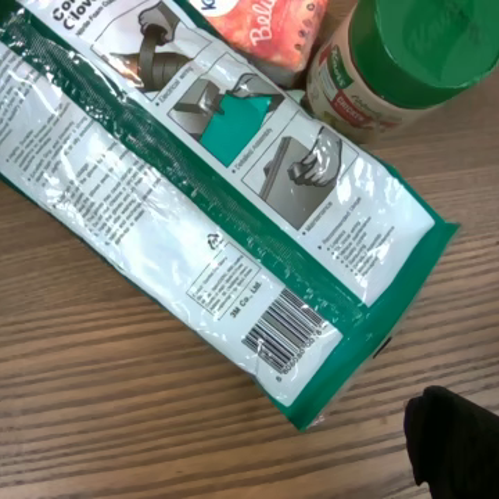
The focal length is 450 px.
Q: lateral offset of the green packet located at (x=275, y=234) from the end effector's fingertips. In millimeters, please. Answer: right: 36 millimetres
How far ahead along the tool axis is the barcode from the TCP? In millimeters, please. Answer: 120 millimetres
Is the barcode on the left or right of the gripper as seen in the photo? Answer: right
How far in the gripper's pointing direction does the green packet lie beyond the fingertips? In millimeters, please. Answer: 134 millimetres
